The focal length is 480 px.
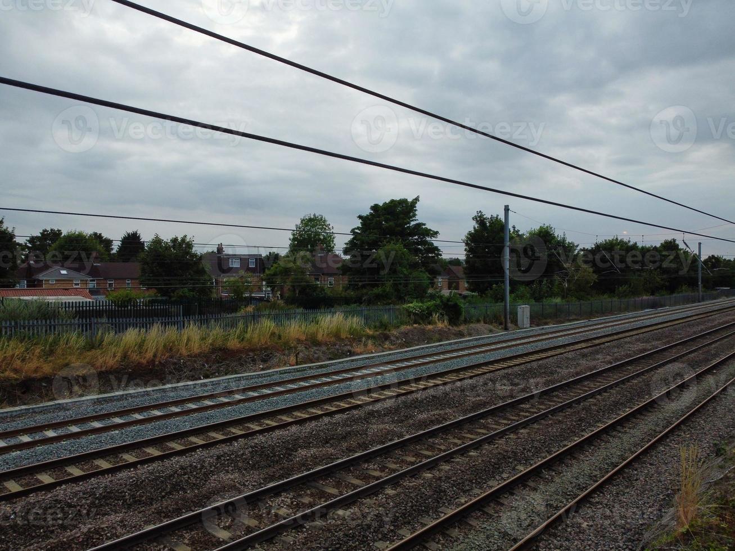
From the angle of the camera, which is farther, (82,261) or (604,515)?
(82,261)

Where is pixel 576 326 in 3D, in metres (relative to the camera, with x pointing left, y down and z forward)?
(-13.30, 3.24, 30.27)

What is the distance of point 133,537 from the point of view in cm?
509

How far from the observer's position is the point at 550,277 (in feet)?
176

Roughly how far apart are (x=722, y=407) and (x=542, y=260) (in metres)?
45.2

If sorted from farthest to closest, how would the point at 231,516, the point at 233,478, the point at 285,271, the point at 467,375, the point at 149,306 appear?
the point at 285,271, the point at 149,306, the point at 467,375, the point at 233,478, the point at 231,516

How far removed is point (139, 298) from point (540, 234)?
148 feet

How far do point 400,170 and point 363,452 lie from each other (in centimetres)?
596

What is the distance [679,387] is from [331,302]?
25957mm

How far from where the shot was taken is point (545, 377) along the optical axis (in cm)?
1385

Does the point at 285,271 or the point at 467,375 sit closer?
the point at 467,375

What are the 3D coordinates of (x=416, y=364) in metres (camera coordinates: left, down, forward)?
(-1.62, 2.95, 15.78)

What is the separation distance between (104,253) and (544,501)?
86454mm

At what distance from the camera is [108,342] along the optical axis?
50.7ft

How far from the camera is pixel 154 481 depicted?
6.68m

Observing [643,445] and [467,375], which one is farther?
[467,375]

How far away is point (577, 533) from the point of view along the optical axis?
557 cm

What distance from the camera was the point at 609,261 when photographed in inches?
2365

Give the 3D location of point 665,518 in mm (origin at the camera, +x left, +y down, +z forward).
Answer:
(-3661, 2988, 5848)

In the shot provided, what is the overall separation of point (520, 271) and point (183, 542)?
5252cm

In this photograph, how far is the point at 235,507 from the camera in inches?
232

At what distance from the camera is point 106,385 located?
13.5m

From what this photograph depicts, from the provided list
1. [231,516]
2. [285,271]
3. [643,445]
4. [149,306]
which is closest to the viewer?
[231,516]
